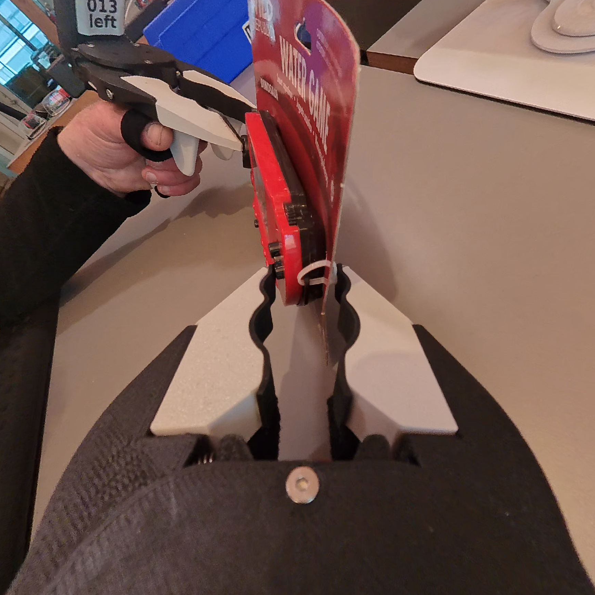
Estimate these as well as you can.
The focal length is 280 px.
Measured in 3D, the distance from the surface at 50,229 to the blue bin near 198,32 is 14.3 inches.
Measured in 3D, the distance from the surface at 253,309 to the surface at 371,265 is 4.5 inches.
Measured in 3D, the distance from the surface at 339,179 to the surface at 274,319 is 5.3 inches.
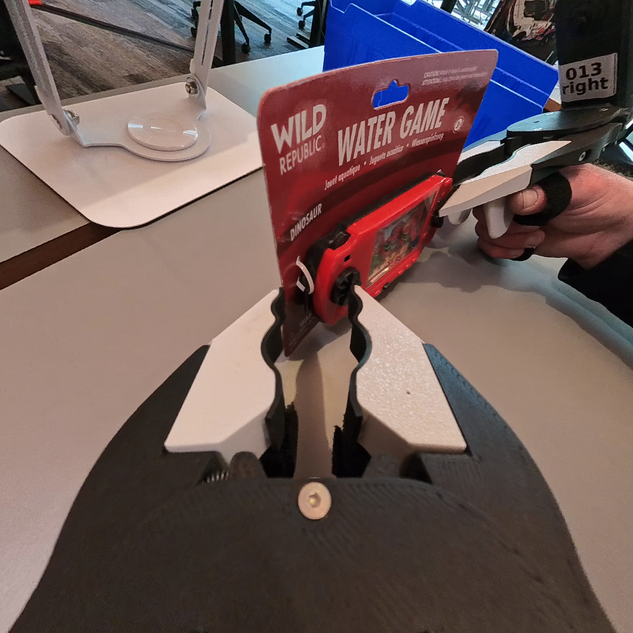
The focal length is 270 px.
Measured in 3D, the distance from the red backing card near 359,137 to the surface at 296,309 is 3.5 inches.
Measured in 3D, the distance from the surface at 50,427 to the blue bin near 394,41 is 18.4 inches.
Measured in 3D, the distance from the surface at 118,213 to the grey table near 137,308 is 3.5 inches.
